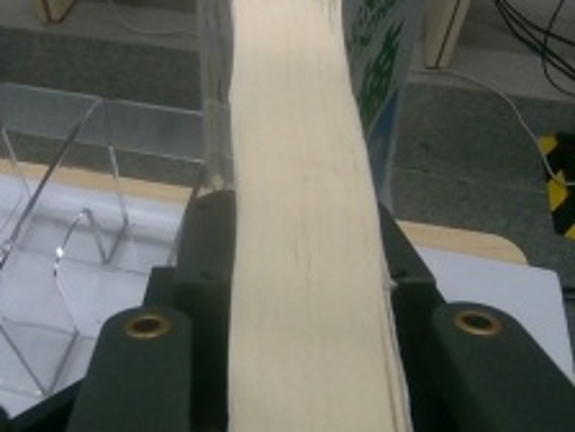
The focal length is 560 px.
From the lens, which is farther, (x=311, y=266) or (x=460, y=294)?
(x=460, y=294)

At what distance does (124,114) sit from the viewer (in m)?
0.326

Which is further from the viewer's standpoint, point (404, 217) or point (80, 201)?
point (404, 217)

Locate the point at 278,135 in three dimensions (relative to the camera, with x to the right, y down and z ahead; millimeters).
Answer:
(-2, -12, 84)

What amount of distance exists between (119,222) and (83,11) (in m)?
1.508

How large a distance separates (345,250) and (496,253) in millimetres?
402

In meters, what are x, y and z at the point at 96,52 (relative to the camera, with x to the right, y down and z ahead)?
(-0.555, -0.473, 1.556)

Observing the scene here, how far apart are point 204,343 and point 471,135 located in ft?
4.859

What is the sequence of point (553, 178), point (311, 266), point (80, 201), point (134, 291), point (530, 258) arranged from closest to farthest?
point (311, 266) < point (134, 291) < point (80, 201) < point (530, 258) < point (553, 178)

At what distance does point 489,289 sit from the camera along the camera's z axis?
413mm

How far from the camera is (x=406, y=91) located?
5.091 ft

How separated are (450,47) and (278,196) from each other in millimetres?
1643

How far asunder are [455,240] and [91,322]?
282 mm

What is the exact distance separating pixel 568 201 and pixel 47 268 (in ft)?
4.228

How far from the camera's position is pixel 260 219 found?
0.078 m

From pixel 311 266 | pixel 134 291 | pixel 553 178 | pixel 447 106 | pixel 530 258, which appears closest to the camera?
pixel 311 266

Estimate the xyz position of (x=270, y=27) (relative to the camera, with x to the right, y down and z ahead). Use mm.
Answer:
(-3, -31, 91)

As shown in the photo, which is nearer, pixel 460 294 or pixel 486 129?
pixel 460 294

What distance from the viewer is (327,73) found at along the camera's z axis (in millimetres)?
89

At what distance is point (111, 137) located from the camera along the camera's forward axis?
0.339 metres

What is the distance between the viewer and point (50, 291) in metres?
0.308

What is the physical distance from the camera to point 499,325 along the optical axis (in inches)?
2.93

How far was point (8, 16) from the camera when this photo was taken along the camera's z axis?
1639 mm
